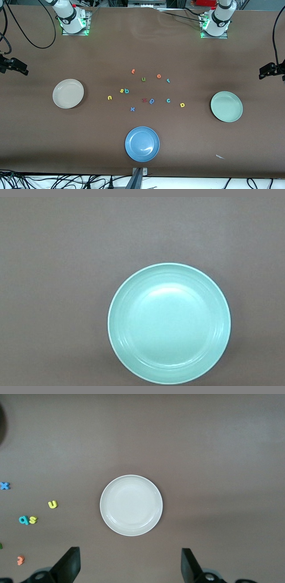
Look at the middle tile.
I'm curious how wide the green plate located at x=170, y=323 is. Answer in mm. 198 mm
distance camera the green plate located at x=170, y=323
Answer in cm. 53.6 cm
